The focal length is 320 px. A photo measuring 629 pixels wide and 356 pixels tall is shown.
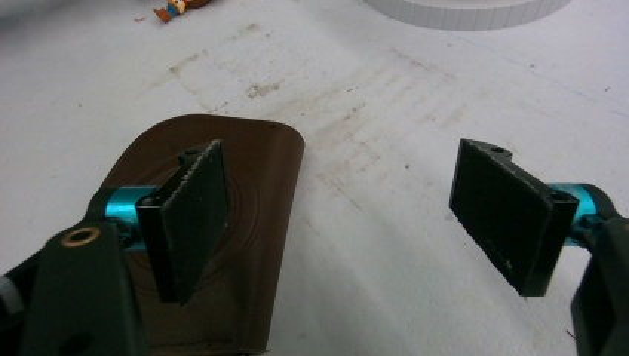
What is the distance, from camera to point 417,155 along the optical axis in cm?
16.3

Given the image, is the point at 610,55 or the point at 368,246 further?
the point at 610,55

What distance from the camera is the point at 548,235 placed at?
71 millimetres

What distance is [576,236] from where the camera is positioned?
0.076m

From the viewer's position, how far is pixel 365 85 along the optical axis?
0.197 m

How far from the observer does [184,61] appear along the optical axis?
0.236 meters

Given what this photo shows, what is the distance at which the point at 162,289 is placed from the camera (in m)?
0.076

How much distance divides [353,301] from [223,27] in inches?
8.98

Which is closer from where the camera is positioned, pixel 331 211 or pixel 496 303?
pixel 496 303

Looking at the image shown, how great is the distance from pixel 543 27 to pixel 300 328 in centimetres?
23.4

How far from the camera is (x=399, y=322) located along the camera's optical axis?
12.2 centimetres

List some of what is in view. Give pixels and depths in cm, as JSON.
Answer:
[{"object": "brown leather pouch", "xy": [254, 195], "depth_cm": 13.7}]

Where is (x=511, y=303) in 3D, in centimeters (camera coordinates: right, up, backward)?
(7.4, -4.7, -12.0)

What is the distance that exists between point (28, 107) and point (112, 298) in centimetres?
25.9

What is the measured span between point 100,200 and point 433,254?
0.120 metres

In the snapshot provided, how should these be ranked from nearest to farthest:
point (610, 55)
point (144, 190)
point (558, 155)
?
point (144, 190)
point (558, 155)
point (610, 55)

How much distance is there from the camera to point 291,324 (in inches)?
5.00

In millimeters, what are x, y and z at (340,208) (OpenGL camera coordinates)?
(12, -15, -153)
